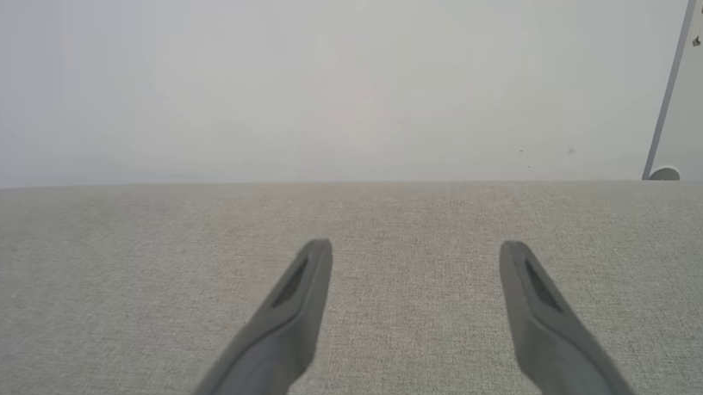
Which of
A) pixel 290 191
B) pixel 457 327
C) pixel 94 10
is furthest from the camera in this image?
pixel 94 10

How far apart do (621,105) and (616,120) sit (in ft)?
0.065

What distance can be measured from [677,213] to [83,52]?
2.287 ft

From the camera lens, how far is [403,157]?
57.9 centimetres

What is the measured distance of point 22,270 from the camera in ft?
1.141

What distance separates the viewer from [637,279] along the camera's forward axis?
244 mm

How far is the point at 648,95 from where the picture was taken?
470mm

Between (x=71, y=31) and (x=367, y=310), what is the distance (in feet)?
1.853

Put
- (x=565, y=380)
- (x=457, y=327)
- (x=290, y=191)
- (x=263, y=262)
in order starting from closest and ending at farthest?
(x=565, y=380)
(x=457, y=327)
(x=263, y=262)
(x=290, y=191)

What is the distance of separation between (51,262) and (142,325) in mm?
136

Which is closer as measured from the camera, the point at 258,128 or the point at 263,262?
the point at 263,262

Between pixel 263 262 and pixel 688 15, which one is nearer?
pixel 263 262

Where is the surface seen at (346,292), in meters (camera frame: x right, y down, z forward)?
(-0.002, 0.059, 0.269)

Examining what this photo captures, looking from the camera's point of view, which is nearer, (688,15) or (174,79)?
(688,15)

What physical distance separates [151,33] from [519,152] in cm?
48.8

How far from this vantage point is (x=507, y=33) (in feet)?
1.557

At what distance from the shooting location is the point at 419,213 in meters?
0.344

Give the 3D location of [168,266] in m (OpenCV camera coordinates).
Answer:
(-0.129, 0.049, 0.322)

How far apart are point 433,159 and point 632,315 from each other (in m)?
0.373

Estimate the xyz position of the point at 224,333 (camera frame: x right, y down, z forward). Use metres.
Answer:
(-0.072, 0.078, 0.254)

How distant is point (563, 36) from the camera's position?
1.514 feet

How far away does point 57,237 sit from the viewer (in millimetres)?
392

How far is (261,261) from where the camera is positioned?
1.018 feet
